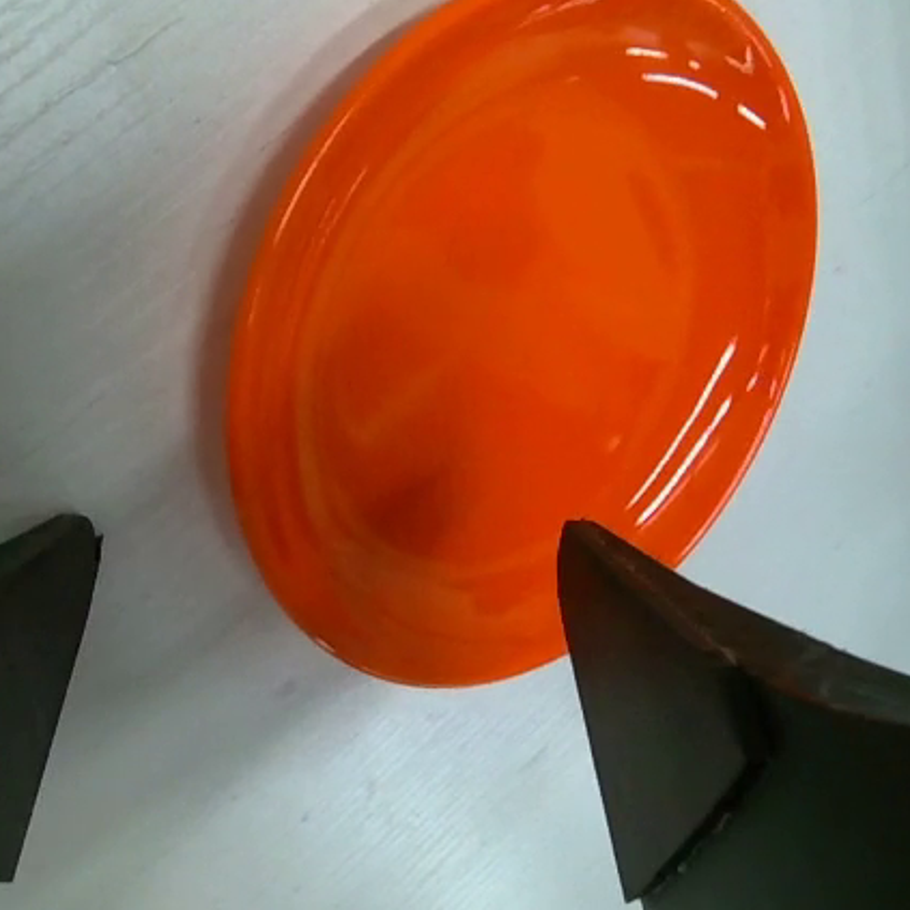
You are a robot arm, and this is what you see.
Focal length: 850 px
(1) How far laterally do the gripper fingers have to travel to be aligned with the orange plate at pixel (523, 317) in mm? Tell me briefly.
Solution: About 41 millimeters to the right.
(2) How deep is the orange plate at pixel (523, 317) relative to the fingertips, in the gripper's pointing direction in mm? Tell me briefly.
Solution: 50 millimeters or so.
